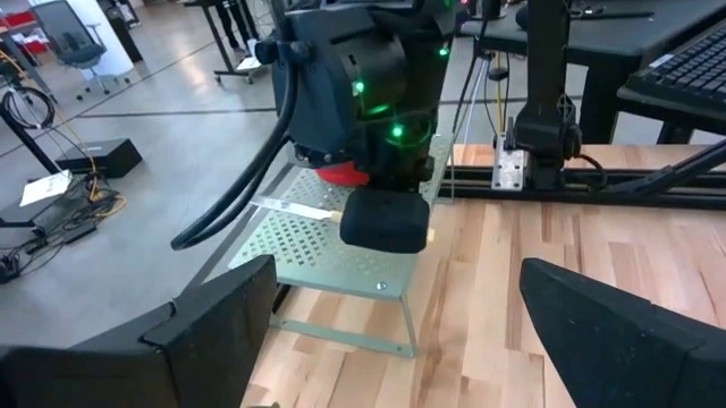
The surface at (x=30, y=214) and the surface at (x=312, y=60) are 3.28 metres apart.
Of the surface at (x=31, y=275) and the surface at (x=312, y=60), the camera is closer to the surface at (x=312, y=60).
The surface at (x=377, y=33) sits 0.21 metres from the camera.
